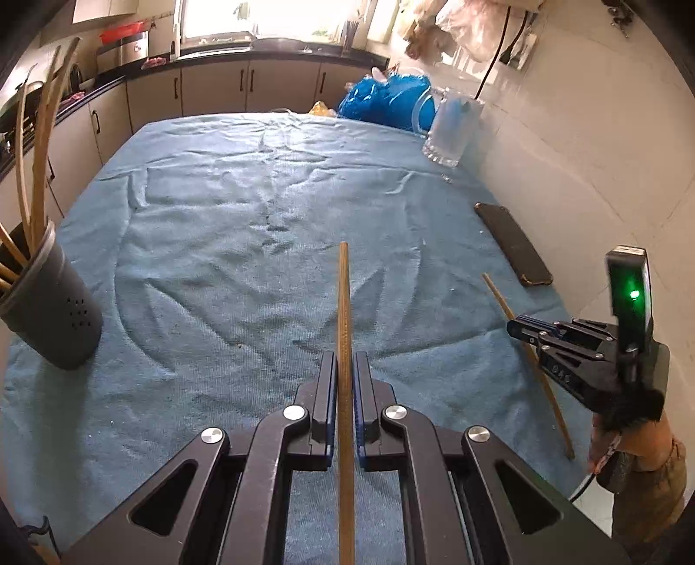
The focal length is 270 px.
Measured from the camera, the spot at (322, 437) is 7 cm away.
The spot at (242, 96) lies at roughly 105 cm from the camera.
Along the optical axis, the spot at (405, 179) is offset behind the spot at (379, 251) by 11 cm.
A string stretched from the spot at (468, 199) to the spot at (242, 96) would measure 132 cm.
The spot at (496, 373) and the spot at (468, 199) differ in depth, and the closer of them is the spot at (496, 373).
